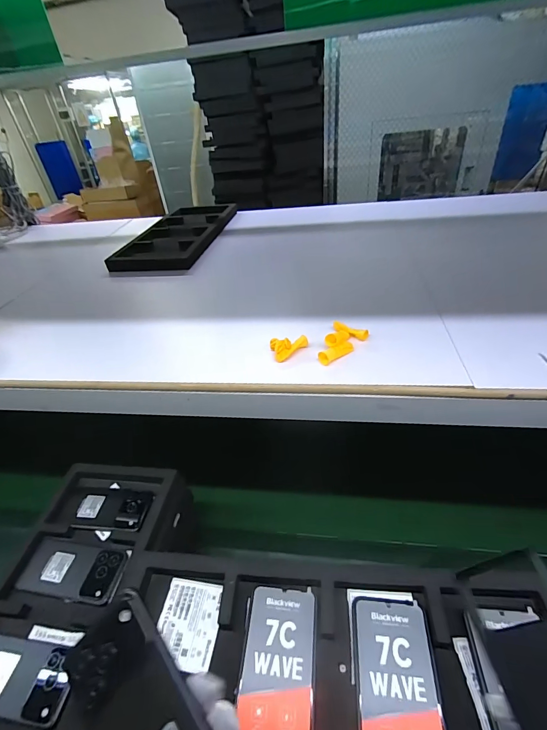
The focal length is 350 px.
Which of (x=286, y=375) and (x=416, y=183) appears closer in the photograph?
(x=286, y=375)

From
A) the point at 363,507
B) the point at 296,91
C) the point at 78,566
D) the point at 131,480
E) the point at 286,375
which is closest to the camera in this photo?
the point at 78,566

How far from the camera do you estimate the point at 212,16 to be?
1701mm

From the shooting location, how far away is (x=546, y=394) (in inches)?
16.67

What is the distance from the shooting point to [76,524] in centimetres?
61.4

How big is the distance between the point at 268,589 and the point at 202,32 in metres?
2.375

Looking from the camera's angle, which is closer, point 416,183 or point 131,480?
point 131,480

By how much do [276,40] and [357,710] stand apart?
228.3 centimetres

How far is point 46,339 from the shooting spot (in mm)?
808

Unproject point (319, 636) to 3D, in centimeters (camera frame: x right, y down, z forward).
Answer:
(5.0, 29.4, 37.7)

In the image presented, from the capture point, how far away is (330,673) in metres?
0.356

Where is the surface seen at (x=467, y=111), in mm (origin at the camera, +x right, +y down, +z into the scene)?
(976, -1273, 1748)

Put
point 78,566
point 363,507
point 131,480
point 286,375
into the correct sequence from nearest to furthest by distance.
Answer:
1. point 78,566
2. point 131,480
3. point 363,507
4. point 286,375

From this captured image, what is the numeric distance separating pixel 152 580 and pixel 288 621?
0.600ft

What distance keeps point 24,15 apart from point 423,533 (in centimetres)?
184.4

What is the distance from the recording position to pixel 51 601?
523 mm

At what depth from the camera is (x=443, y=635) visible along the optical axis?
0.358 meters

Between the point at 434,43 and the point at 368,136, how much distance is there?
0.445 metres

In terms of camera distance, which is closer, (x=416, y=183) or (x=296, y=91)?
(x=296, y=91)

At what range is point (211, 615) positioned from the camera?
1.349 ft

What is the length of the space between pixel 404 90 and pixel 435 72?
14.6 centimetres

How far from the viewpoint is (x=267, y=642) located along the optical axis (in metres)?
0.375

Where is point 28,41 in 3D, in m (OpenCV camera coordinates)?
(-0.772, -1.019, 1.099)
